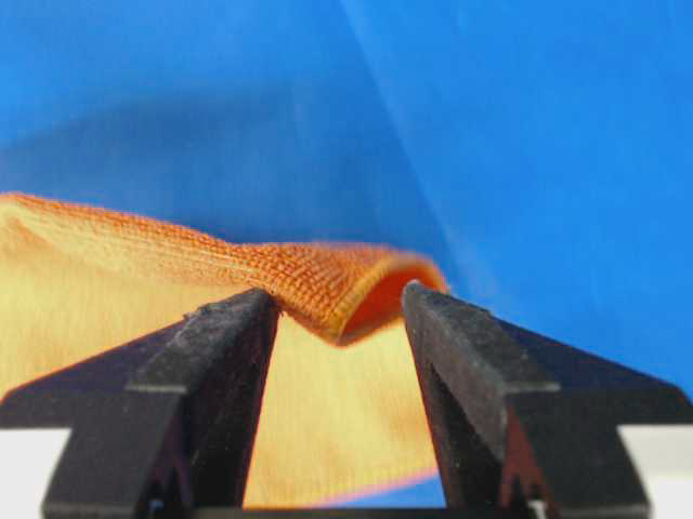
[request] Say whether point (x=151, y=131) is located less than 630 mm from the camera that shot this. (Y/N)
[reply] Y.
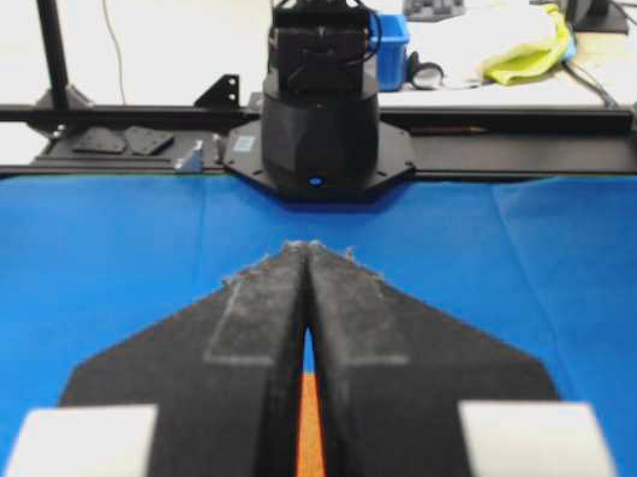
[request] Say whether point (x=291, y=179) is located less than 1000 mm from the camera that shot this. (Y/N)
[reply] Y.
